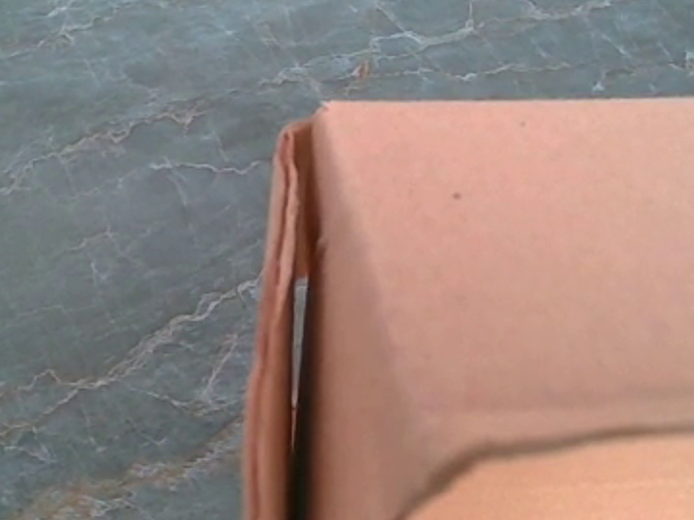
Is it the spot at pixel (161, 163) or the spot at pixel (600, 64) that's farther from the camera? spot at pixel (600, 64)
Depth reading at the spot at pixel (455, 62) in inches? 11.7
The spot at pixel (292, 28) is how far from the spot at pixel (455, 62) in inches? 2.5
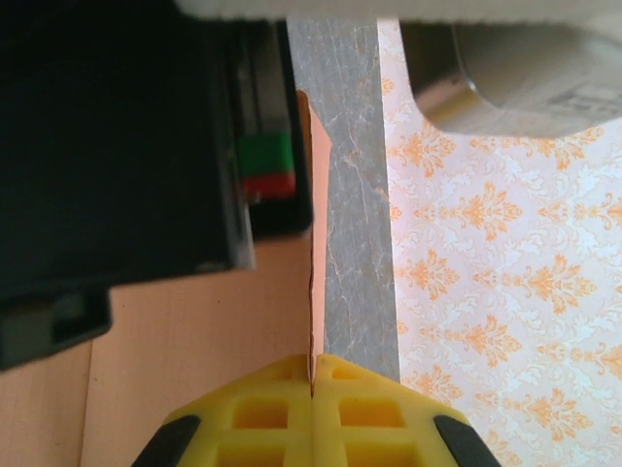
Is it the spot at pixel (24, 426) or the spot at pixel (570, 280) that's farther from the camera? spot at pixel (570, 280)
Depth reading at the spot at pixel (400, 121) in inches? 16.4
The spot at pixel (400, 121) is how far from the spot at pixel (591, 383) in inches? 12.9
